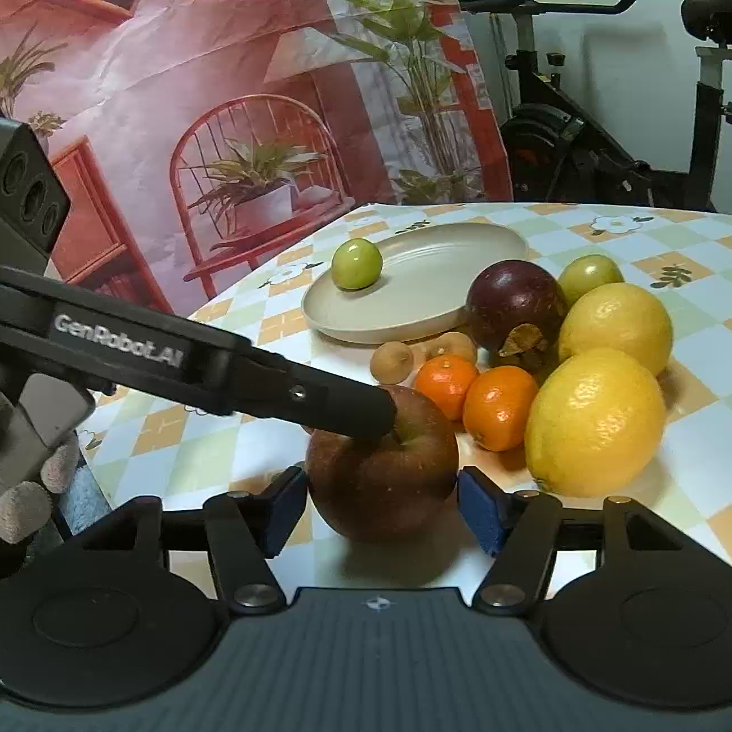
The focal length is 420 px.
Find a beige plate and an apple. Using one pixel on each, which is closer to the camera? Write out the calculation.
Beige plate: pixel (416, 298), depth: about 33.4 cm
Apple: pixel (382, 489), depth: about 12.6 cm
Compare the depths: 12.6 < 33.4
Closer: apple
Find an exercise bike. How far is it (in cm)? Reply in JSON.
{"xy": [564, 156], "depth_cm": 96.6}
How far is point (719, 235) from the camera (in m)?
0.28
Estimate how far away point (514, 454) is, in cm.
18.7
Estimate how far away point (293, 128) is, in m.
0.85
